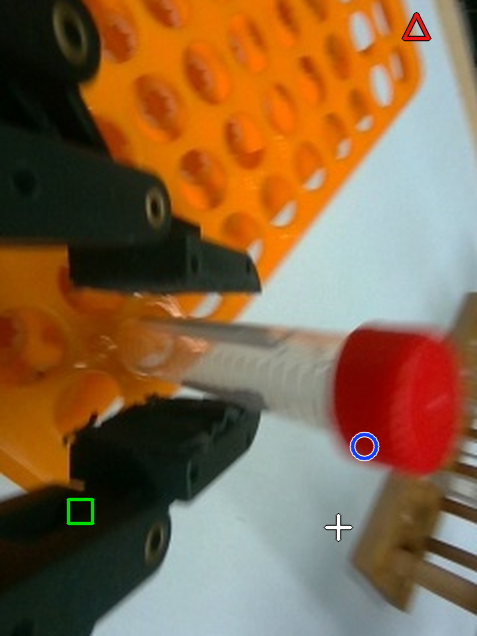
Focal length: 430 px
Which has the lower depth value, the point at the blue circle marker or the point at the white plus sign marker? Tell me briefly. I'd say the point at the blue circle marker.
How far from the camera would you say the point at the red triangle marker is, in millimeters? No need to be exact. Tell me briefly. 301mm.
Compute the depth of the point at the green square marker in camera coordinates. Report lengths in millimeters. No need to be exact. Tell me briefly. Its depth is about 66mm.
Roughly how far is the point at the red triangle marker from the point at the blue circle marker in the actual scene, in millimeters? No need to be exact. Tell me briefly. Roughly 346mm.
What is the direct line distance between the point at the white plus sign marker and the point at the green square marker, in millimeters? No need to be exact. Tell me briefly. roughly 231mm
